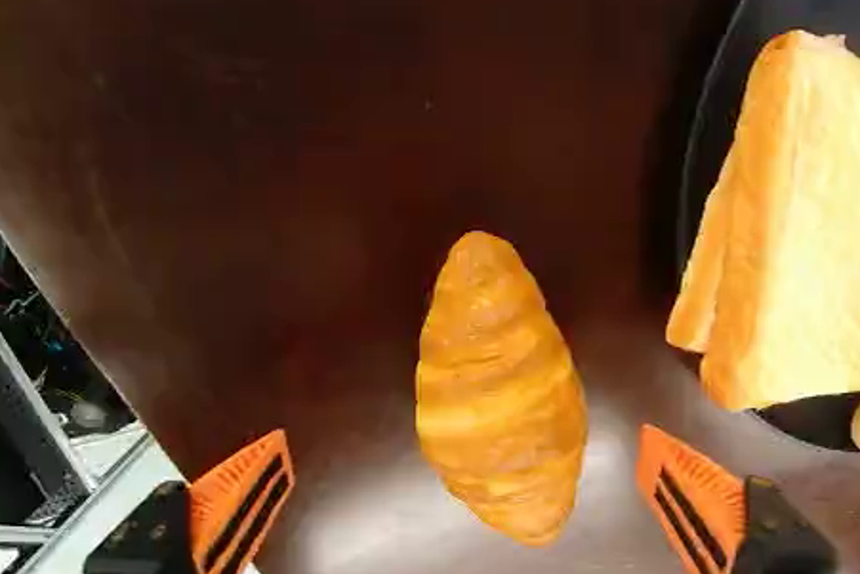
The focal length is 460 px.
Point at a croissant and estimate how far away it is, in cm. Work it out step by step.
Position in the image: (496, 382)
Edge pixels: (416, 388), (580, 388)
Size in the image = 580 - 416 = 164 px
Real size ≈ 6.1 cm
Depth = focal length * real size / size in the image = 460 * 6.1 / 164 = 17.1 cm
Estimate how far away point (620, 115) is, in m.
0.168
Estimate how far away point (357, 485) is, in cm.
21.2
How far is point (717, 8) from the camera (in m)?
0.159
